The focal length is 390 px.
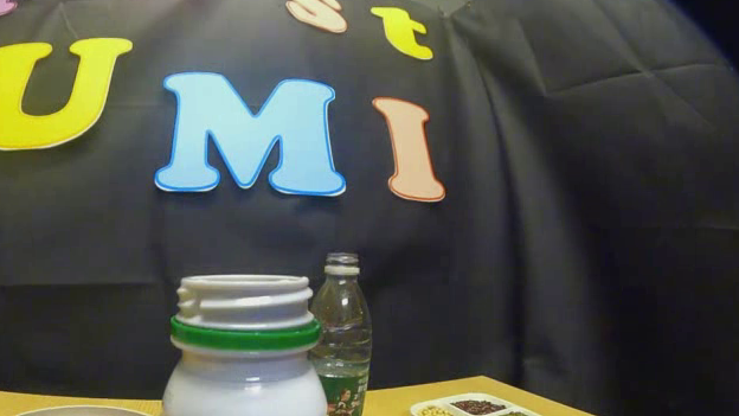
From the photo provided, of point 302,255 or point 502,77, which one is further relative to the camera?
point 502,77

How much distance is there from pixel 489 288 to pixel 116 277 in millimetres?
764

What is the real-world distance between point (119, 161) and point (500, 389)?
2.630 feet

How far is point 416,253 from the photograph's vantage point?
2.686ft

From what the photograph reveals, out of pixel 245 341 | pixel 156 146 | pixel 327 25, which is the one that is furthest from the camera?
pixel 327 25

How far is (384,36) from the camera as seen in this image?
0.993 metres

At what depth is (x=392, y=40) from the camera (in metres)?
0.999

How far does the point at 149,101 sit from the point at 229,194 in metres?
0.262

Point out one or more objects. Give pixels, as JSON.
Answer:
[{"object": "clear water bottle", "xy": [342, 343]}]

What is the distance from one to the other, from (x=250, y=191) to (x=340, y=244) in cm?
20.3

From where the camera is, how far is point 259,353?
0.082 metres

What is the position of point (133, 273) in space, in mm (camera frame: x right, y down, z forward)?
(-370, 104, 523)

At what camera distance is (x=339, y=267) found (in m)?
0.335

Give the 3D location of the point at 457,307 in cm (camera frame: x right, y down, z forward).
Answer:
(20.9, 24.3, 84.8)

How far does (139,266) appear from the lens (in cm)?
53.2

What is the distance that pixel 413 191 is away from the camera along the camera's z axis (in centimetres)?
85.2

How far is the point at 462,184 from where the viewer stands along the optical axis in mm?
934

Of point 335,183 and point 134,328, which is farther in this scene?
point 335,183
